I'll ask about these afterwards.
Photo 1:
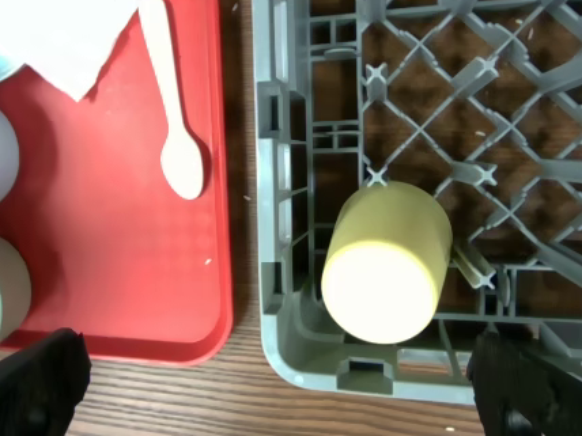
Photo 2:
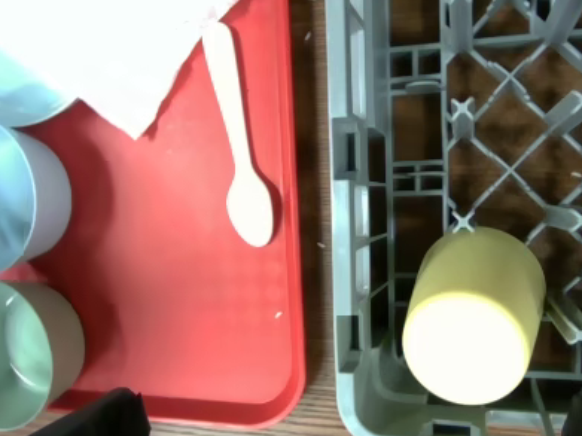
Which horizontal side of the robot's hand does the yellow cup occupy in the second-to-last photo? right
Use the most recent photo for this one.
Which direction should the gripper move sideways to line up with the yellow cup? right
